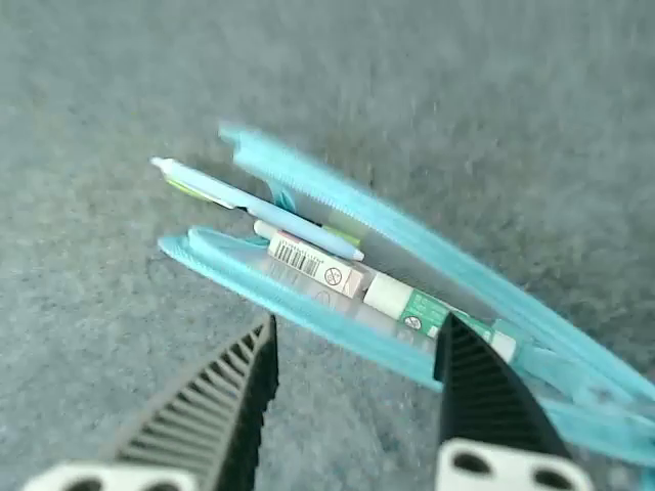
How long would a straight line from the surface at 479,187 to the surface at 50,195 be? 0.267 metres
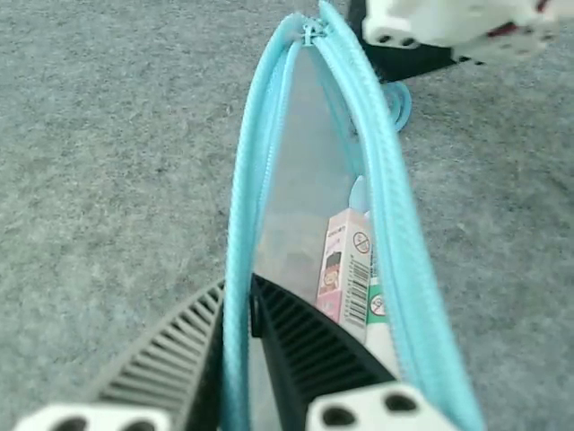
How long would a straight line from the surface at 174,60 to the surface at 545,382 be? 0.304 metres
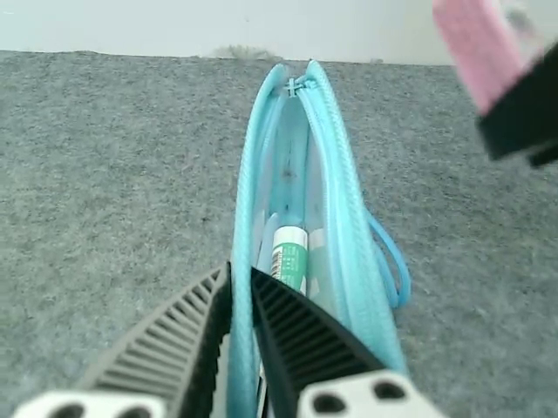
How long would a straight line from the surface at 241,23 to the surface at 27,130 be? 0.308 metres
